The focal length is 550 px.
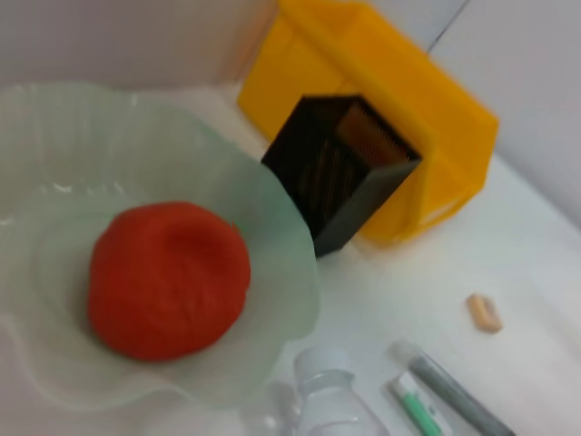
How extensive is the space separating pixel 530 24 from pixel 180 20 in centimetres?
54.4

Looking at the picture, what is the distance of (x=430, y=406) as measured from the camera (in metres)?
0.384

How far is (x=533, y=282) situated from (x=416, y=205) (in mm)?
267

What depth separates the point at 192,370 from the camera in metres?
0.303

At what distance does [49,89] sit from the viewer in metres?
0.341

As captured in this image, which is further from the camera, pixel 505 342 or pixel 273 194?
pixel 505 342

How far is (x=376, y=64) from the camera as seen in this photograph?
0.574 meters

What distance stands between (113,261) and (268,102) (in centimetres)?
27.5

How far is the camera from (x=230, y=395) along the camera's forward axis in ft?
0.880

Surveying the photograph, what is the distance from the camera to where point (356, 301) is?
43.8 cm

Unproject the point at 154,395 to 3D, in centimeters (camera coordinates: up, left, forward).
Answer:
(-9.4, 6.9, 29.8)

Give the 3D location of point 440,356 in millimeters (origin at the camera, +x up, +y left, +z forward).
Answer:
(-108, -124, 442)

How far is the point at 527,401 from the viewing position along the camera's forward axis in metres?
0.460

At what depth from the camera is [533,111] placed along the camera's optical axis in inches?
31.29

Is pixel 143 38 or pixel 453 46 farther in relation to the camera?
pixel 453 46

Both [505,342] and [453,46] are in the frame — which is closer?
[505,342]

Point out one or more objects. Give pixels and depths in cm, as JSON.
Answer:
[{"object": "eraser", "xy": [483, 312], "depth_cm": 49.6}, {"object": "pen holder", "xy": [341, 172], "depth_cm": 36.4}]

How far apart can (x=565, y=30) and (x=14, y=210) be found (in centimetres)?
72.1
